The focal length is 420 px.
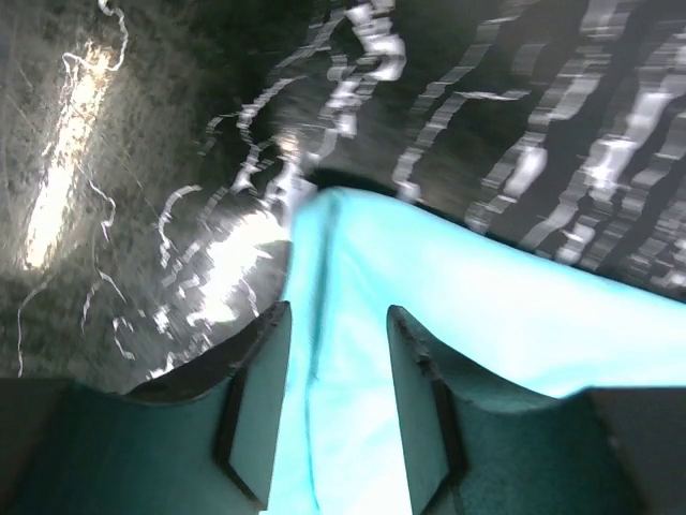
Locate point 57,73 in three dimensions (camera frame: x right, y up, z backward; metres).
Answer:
(-0.100, 0.065, -0.144)

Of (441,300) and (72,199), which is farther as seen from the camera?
(441,300)

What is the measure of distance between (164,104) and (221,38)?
0.107ft

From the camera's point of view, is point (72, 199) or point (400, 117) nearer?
point (72, 199)

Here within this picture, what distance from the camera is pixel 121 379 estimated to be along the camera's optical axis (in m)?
0.205

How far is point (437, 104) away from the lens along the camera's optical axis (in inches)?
7.54

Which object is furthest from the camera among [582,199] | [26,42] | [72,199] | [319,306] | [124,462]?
[582,199]

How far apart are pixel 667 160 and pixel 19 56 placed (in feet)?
1.072

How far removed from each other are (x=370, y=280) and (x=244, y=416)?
0.143m

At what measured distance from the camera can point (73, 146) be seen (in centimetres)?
15.4

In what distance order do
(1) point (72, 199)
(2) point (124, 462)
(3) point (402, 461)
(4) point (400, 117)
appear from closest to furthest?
1. (2) point (124, 462)
2. (1) point (72, 199)
3. (4) point (400, 117)
4. (3) point (402, 461)

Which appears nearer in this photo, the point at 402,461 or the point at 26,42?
the point at 26,42

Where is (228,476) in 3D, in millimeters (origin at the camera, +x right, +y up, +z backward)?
(-21, -39, -75)

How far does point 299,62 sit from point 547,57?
0.121m

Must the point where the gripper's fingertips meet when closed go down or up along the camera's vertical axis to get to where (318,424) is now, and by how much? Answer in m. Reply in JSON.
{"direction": "down", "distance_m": 0.082}

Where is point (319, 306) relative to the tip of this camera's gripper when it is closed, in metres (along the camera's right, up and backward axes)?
(-0.011, -0.004, -0.064)

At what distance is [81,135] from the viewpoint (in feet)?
0.504

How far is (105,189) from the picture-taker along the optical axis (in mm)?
165

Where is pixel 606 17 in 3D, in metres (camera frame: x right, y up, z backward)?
(0.125, 0.117, -0.198)

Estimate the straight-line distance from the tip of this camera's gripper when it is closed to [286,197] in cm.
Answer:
6.7

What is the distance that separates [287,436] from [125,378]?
3.89 inches

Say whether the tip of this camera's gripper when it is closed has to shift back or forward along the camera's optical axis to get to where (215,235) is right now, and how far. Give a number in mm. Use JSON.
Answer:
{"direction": "forward", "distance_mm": 38}

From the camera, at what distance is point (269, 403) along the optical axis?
11.1cm

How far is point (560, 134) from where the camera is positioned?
22.0 centimetres

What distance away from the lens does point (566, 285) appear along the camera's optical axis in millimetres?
273

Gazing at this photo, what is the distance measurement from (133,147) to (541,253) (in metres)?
0.227

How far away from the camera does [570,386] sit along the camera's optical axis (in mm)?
330
